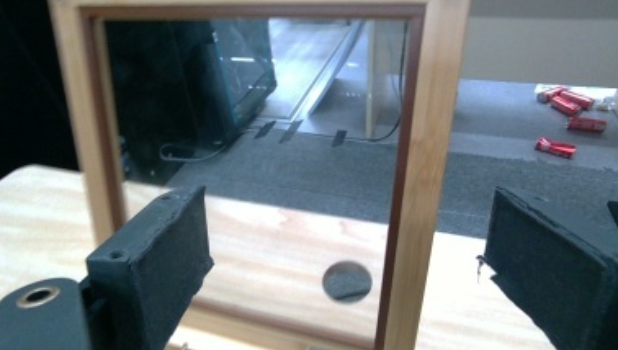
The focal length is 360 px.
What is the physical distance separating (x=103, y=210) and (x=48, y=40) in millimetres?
1296

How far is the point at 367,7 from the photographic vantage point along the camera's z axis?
0.546 ft

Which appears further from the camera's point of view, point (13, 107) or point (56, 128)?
point (56, 128)

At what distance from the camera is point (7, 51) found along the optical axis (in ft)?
3.632

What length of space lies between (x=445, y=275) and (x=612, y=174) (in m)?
1.503

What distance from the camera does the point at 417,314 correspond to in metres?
0.202

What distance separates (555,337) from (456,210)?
1.360 meters

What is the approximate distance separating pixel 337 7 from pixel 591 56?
1.502 m

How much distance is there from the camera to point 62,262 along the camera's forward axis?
411 mm

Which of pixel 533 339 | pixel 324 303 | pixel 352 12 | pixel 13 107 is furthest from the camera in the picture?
pixel 13 107

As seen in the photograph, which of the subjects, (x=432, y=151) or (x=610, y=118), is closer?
(x=432, y=151)

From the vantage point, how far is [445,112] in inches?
6.60

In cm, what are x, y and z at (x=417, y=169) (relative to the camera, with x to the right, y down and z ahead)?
(5.5, -0.3, 17.8)

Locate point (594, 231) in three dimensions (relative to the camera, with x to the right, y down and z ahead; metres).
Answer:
(0.056, 0.011, 0.068)

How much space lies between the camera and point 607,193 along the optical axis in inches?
51.39

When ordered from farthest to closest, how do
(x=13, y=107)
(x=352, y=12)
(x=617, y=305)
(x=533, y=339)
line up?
(x=13, y=107) → (x=533, y=339) → (x=352, y=12) → (x=617, y=305)

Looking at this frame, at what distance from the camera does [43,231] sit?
45.4 cm

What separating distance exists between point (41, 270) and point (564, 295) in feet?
1.620

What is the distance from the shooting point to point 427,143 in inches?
6.82

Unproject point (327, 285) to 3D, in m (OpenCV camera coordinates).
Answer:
(0.012, 0.068, 0.219)

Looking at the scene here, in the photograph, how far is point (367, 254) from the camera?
0.206m

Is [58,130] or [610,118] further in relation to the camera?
[610,118]

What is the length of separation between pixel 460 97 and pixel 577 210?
90.4 centimetres
